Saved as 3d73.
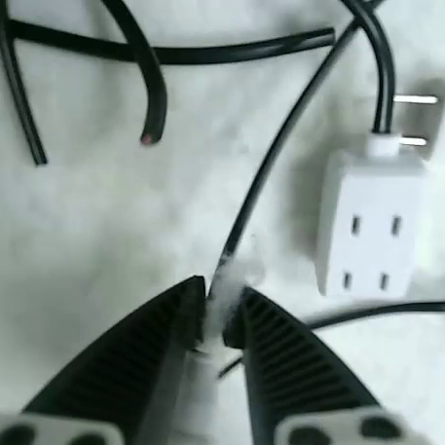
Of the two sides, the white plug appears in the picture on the right.
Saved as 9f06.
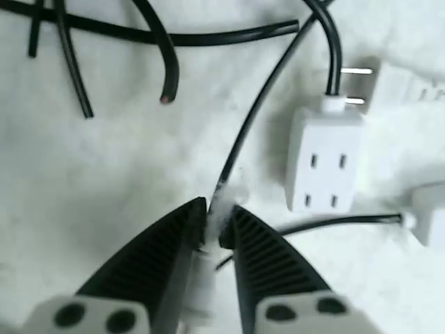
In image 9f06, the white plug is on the right.
